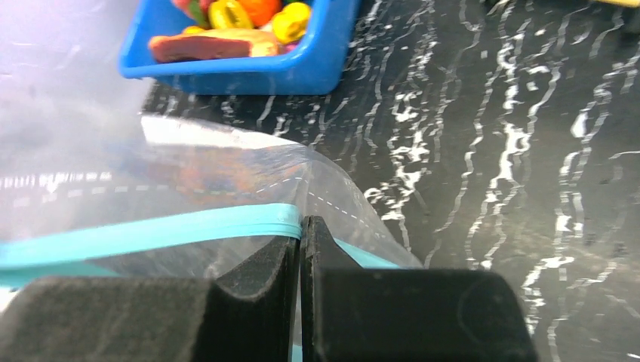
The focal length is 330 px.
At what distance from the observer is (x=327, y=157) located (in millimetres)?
452

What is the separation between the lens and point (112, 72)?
2.190ft

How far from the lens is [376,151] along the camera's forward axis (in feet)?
1.381

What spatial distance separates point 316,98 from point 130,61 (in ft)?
1.063

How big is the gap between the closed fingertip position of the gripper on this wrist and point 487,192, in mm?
272

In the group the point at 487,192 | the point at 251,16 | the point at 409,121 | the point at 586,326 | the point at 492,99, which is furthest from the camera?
the point at 251,16

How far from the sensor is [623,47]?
1.069 ft

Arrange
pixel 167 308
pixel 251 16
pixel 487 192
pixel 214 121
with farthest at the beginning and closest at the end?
pixel 214 121, pixel 251 16, pixel 487 192, pixel 167 308

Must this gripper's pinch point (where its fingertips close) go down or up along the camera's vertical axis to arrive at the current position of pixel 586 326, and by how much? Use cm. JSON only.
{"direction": "down", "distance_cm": 10.8}

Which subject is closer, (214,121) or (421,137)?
(421,137)

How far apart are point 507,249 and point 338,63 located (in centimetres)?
31.0

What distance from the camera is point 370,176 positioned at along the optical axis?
416 mm

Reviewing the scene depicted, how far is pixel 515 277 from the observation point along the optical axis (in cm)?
31.6

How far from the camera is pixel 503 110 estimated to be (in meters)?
0.363

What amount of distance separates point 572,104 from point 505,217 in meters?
0.136

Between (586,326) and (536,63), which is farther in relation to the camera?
(536,63)

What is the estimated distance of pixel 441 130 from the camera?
1.275 feet

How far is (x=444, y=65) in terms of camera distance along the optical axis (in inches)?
16.14

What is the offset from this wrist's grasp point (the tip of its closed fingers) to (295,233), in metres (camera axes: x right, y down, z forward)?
(-0.001, 0.002, -0.024)

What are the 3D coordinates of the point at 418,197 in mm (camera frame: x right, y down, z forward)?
(114, 15, 381)

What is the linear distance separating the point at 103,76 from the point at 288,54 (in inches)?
20.05

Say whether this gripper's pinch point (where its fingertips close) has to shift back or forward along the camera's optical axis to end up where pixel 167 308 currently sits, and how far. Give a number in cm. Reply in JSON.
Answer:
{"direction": "back", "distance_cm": 11.6}

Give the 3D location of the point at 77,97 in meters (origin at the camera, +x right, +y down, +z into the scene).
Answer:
(-0.477, -0.170, 0.635)

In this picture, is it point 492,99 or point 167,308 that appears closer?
point 167,308

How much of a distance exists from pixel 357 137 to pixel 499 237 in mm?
207

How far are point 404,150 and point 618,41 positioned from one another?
237 mm

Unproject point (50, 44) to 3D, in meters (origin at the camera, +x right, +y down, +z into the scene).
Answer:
(-0.484, -0.250, 0.580)
